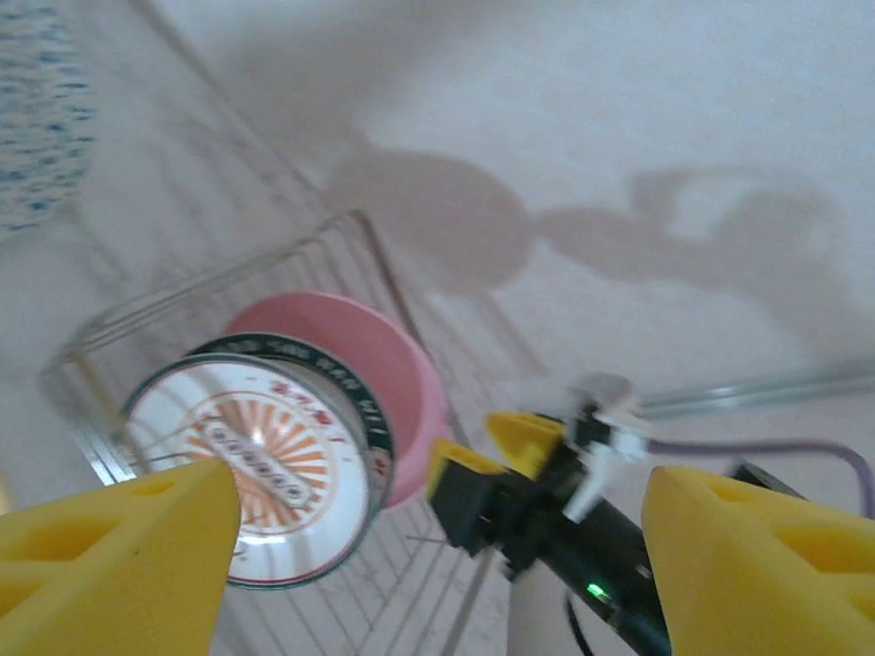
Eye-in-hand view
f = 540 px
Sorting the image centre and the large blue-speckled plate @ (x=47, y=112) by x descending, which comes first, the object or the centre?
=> the centre
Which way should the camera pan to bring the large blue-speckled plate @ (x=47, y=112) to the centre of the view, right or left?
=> left
